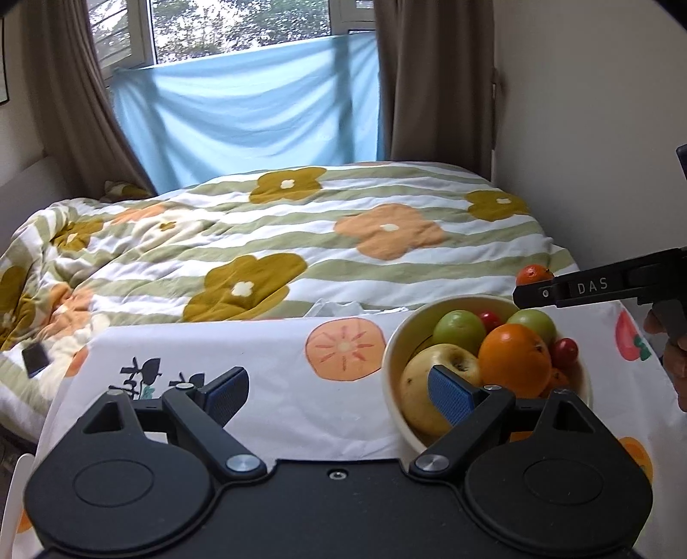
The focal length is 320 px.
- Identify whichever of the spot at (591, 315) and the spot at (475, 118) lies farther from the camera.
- the spot at (475, 118)
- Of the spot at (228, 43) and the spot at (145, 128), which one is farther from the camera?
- the spot at (145, 128)
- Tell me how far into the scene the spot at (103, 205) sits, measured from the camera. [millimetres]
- 1143 mm
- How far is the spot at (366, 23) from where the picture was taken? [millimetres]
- 1047 mm
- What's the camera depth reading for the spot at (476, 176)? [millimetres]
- 1158 mm
